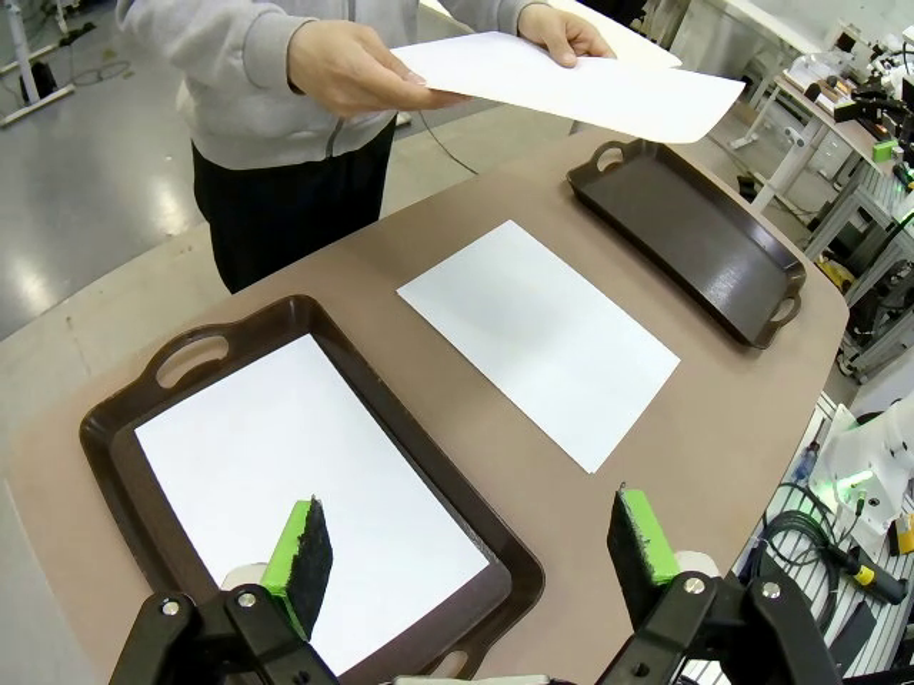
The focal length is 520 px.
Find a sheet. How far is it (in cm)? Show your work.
Position in the image: (569, 357)
Opposite edges: (459, 251), (636, 419)
Size in pixels = sqrt((636 - 459)^2 + (419 - 251)^2) = 244 px
Actual size ≈ 29.7 cm
Distance = focal length * actual size / size in pixels = 520 * 29.7 / 244 = 63.3 cm
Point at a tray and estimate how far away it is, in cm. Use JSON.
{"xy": [651, 196], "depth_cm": 78.6}
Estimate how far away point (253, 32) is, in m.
0.370
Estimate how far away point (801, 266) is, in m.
0.745
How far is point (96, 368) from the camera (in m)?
1.351
